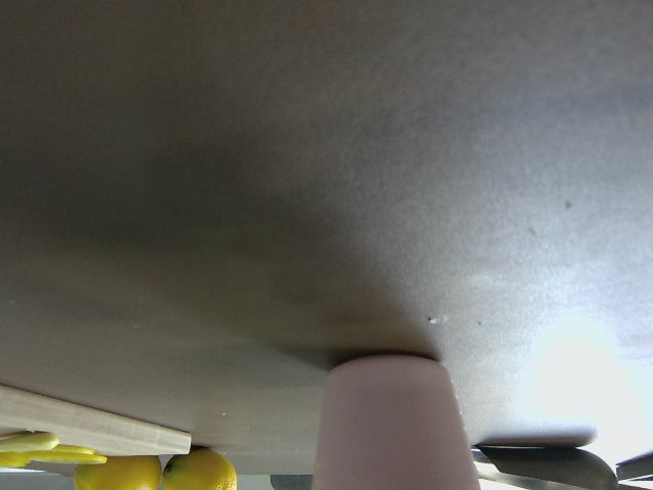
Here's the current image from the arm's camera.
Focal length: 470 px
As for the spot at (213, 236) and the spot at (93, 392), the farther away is the spot at (93, 392).
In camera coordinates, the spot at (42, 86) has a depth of 7.6 cm.
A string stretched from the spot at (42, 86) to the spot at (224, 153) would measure 3.1 cm.
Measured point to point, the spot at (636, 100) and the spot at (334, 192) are 5.6 cm apart.
